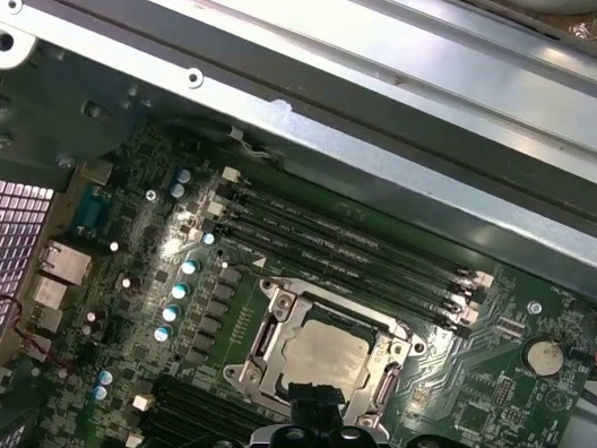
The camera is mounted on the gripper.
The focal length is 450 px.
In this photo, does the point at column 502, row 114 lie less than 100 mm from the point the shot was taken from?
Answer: No.
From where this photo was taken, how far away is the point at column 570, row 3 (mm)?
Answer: 270
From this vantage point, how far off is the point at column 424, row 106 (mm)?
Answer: 290
